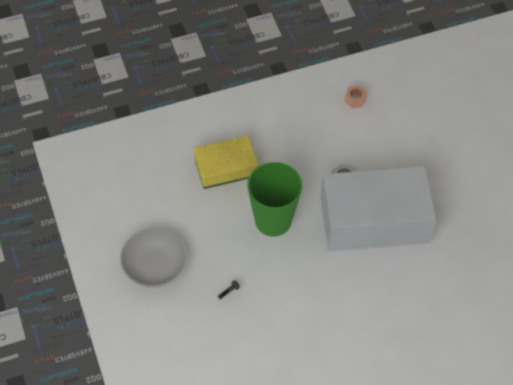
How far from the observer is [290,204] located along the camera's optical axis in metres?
1.692

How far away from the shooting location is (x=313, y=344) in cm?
169.1

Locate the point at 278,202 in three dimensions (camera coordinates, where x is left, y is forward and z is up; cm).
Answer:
(-3.4, 180.0, -1.5)

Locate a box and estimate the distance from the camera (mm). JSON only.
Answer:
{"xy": [377, 208], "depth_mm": 1726}

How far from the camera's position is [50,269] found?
2.655 m

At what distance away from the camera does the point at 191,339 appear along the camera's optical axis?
5.554 ft

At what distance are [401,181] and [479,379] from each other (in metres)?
0.312

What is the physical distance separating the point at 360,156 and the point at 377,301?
256 mm

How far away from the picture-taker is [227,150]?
182.0 cm

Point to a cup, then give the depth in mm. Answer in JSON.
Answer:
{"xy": [274, 192], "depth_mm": 1783}

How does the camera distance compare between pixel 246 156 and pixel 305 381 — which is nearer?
pixel 305 381

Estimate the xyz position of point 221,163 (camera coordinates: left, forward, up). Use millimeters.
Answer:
(54, 1808, 45)

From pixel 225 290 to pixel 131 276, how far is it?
0.464ft

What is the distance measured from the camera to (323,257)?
1765mm

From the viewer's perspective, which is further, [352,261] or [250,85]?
[250,85]

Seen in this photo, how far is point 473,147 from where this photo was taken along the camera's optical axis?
187.0 centimetres

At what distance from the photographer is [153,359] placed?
1676 millimetres

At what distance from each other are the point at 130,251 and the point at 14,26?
1440 mm
